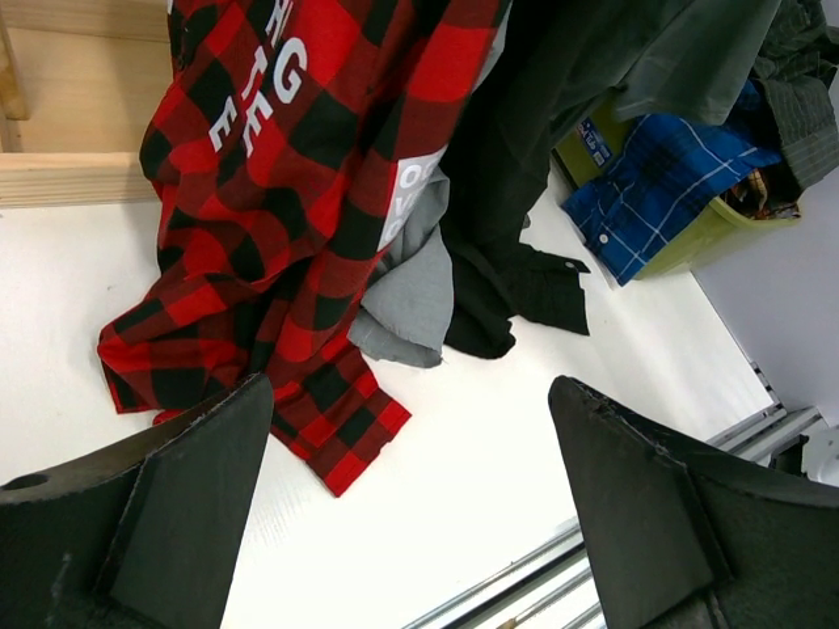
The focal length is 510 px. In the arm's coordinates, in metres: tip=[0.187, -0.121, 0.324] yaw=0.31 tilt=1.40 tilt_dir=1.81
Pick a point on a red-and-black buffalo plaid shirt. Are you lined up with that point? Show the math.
Red-and-black buffalo plaid shirt: at (269, 223)
Where the gripper would land if lowered vertically: (261, 525)
Error right in the image ≈ -0.043 m
Error up in the image ≈ 0.180 m
Image right, in the arm's axes = (cos(yaw), sin(yaw)) = (cos(0.31), sin(0.31)) = (0.952, 0.305)
Image up, in the arm's axes = (-sin(yaw), cos(yaw)) = (-0.305, 0.952)
Move = error right × image right + error up × image up = -0.043 × (0.952, 0.305) + 0.180 × (-0.305, 0.952) = (-0.096, 0.158) m
Target = tip + move = (0.187, -0.121) + (-0.096, 0.158) = (0.091, 0.037) m
Distance to move = √((-0.096)² + 0.158²) = 0.185 m
Lined up (within 0.02 m)? 0.185 ≥ 0.02, so no
